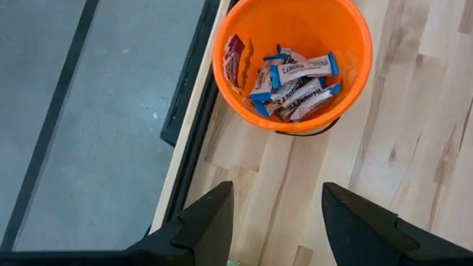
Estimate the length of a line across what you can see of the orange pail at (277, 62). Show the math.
Physical span ≈ 16.9 cm
Edges: (212, 62), (372, 62)
Apparent span = 372 - 212 = 160 px
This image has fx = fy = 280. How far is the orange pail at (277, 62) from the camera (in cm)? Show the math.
Distance = focal length × physical span / apparent span = 280 × 16.9 / 160 = 29.6 cm
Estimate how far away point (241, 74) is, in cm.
37.0
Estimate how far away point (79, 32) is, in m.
1.46
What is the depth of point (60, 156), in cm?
142.3
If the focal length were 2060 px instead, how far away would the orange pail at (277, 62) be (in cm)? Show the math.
Distance = focal length × physical span / apparent span = 2060 × 16.9 / 160 = 217.6 cm
